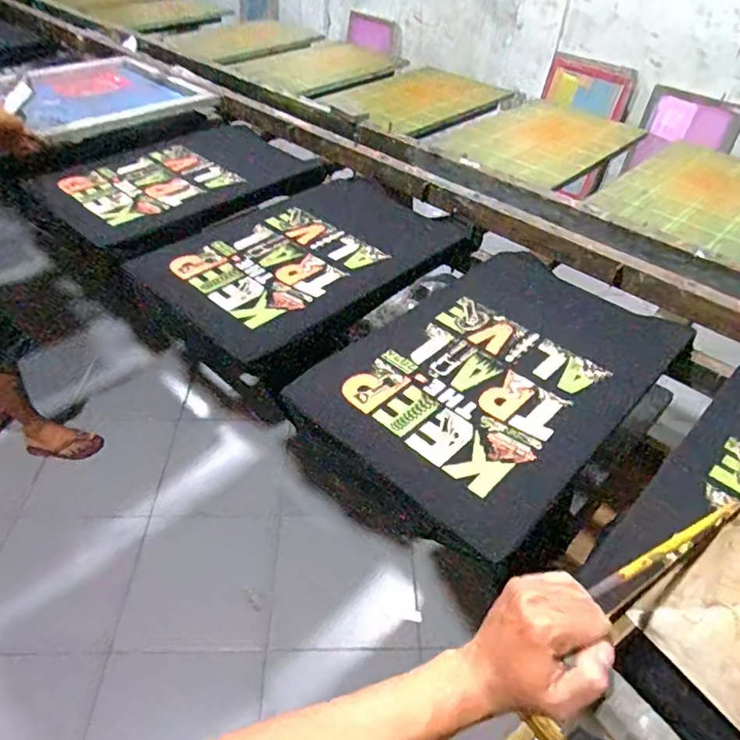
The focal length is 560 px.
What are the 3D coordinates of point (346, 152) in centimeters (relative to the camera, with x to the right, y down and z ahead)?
(-6.2, -58.5, 150.5)

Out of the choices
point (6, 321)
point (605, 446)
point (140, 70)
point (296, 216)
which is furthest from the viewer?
point (140, 70)

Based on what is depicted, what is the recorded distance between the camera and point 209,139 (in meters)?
1.595

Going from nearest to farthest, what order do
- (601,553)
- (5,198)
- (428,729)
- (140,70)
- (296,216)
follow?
(428,729) < (601,553) < (296,216) < (5,198) < (140,70)

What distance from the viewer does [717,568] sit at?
589mm

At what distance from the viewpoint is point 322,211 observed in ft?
4.388

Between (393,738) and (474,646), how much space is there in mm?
98

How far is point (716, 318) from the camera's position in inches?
40.19

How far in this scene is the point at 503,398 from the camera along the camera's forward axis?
0.861 metres

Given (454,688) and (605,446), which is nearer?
(454,688)

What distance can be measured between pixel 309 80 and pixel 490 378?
1585 millimetres

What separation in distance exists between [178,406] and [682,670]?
1.881 metres

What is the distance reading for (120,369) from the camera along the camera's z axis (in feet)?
6.547

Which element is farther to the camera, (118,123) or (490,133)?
(490,133)

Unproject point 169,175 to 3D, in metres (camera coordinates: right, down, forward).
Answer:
(-0.497, -0.484, 1.390)

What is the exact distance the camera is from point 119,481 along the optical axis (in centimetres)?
205.1

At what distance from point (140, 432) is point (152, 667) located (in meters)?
0.852

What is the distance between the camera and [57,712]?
51.53 inches

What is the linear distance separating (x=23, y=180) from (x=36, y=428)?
2.885 feet

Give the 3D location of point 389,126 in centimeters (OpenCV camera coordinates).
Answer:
(5.3, -67.5, 155.3)

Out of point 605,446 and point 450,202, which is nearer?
point 605,446

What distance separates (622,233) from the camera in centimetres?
122.2

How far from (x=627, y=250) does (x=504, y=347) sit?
459mm
